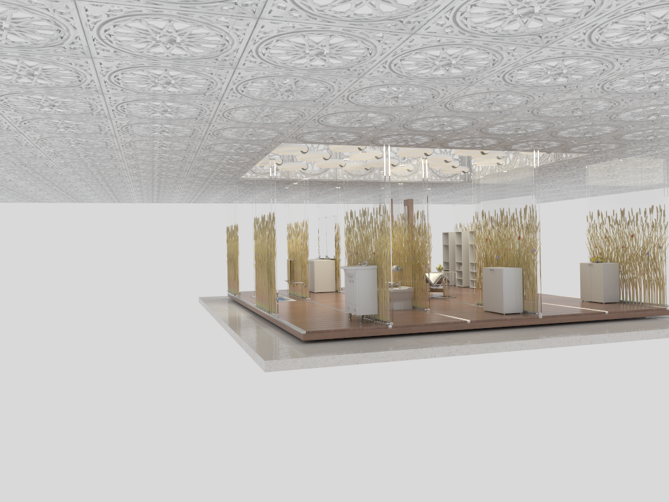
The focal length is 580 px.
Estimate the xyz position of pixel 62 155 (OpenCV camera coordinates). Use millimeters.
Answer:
(-4671, -1643, 9945)

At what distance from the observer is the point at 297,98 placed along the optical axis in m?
6.50

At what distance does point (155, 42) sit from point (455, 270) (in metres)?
12.4

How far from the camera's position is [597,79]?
600cm

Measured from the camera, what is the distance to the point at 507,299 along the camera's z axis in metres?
9.14

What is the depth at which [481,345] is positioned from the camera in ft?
24.5

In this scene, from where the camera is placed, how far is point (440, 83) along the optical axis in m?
6.04

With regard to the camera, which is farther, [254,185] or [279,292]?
[279,292]

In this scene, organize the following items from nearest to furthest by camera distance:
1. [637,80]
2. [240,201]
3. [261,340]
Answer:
[637,80]
[261,340]
[240,201]

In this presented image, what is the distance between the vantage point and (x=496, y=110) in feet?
23.8

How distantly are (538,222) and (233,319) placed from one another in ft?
18.1

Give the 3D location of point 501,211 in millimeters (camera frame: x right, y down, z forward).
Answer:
(2810, -665, 9753)

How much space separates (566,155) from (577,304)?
3.35 meters

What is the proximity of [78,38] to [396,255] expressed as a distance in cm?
728

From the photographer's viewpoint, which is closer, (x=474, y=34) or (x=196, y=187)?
(x=474, y=34)

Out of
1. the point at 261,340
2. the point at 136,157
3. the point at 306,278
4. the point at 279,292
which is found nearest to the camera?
the point at 261,340

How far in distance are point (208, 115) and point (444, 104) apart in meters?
2.90

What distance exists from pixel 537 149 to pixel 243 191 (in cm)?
971

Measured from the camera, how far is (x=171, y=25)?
432 cm

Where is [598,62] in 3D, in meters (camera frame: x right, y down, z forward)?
(2.47, -1.76, 5.42)

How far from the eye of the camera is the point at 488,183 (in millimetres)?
10114

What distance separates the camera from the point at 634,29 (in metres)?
4.59

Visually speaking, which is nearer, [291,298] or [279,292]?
[291,298]
